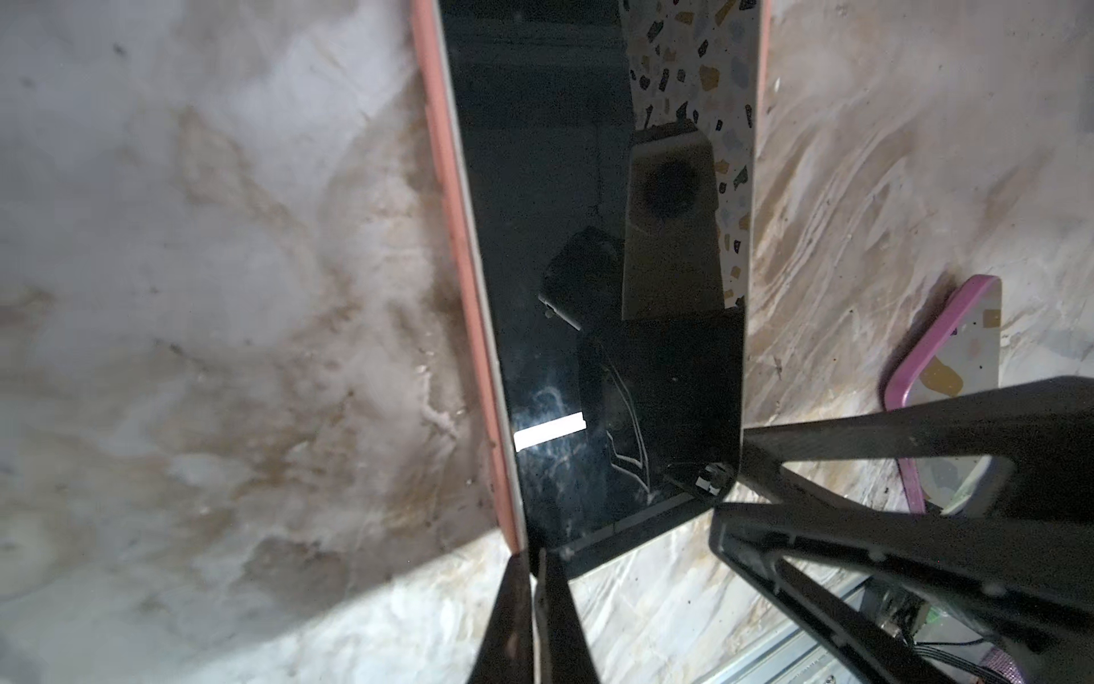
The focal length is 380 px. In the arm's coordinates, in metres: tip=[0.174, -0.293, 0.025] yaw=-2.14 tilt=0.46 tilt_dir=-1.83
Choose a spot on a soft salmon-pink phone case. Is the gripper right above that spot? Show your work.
Soft salmon-pink phone case: at (459, 237)
Going straight down, the gripper lands at: (507, 528)
Gap right in the picture ≈ -0.010 m
Gap up in the picture ≈ 0.075 m
Picture right, in the arm's axes = (cos(yaw), sin(yaw)) = (cos(-2.14), sin(-2.14)) = (-0.539, -0.842)
Picture up, in the arm's axes = (-sin(yaw), cos(yaw)) = (0.842, -0.539)
Move = gap right · picture right + gap up · picture up = -0.010 · (-0.539, -0.842) + 0.075 · (0.842, -0.539) = (0.069, -0.032) m
Goal = tip + move = (0.174, -0.293) + (0.069, -0.032) = (0.243, -0.325) m
Length of the move = √(0.069² + (-0.032)²) = 0.076 m
Lined up (within 0.02 m)? 0.076 ≥ 0.02, so no
